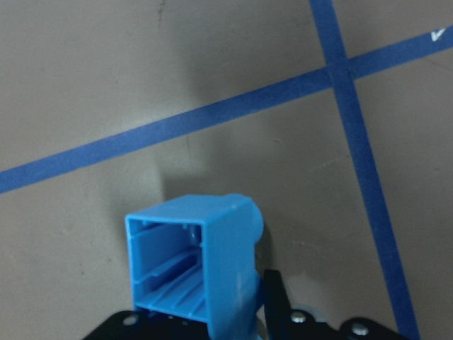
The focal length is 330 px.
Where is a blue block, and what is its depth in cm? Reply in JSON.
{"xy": [191, 244], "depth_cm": 15.5}
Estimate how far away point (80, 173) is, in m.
0.157
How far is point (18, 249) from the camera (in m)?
0.162
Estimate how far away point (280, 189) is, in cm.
15.8
